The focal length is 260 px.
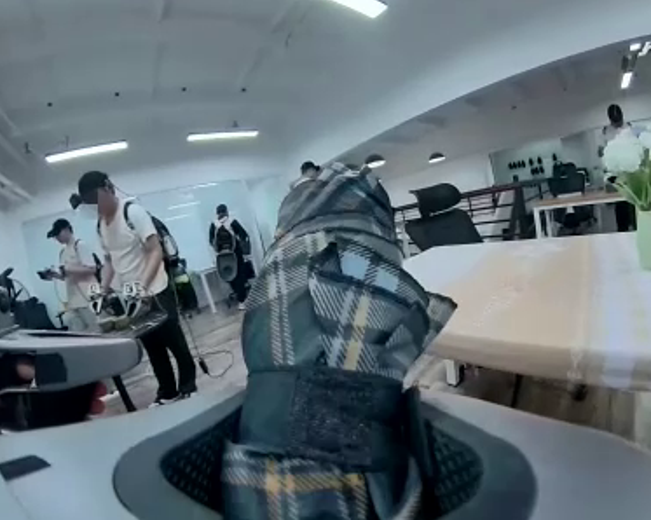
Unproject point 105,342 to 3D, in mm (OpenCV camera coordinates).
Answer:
(-154, 59, 149)

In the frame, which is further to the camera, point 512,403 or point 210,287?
point 210,287

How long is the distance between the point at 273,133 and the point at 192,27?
3.345 metres

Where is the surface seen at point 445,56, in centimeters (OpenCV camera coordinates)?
(160.8, -268.1, 280.9)

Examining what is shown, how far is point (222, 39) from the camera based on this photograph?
3012 millimetres

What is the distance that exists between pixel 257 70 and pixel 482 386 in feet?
17.262

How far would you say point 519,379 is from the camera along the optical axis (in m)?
1.069

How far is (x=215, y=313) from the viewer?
4.210 meters

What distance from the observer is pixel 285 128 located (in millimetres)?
5875

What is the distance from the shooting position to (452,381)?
1.353 m

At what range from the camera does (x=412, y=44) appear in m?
3.049

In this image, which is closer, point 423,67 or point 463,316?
point 463,316

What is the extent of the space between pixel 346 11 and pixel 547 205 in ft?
12.073

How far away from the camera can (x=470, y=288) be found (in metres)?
0.646

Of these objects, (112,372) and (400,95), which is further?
(400,95)

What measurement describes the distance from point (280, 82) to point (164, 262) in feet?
14.418

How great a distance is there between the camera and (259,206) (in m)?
6.089
